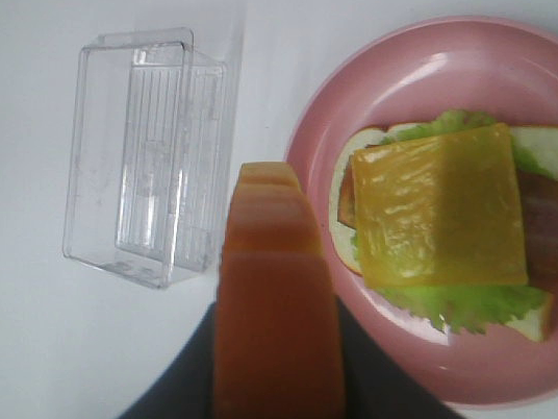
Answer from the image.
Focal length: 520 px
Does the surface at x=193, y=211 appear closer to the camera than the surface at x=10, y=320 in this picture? Yes
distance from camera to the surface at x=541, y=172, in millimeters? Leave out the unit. 265
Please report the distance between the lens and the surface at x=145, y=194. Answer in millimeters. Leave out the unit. 470
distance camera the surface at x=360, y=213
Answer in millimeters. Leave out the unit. 304
